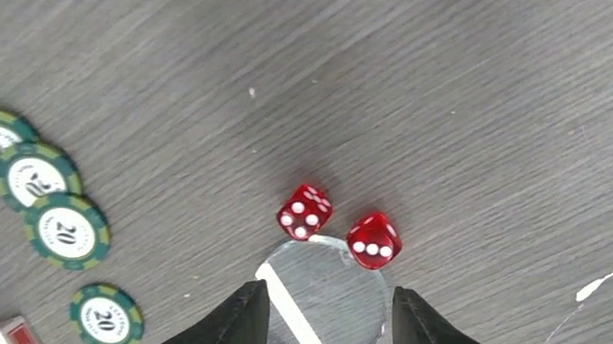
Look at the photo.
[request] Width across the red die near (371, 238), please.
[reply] 20 millimeters
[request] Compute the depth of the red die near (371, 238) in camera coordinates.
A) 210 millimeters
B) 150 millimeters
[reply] A
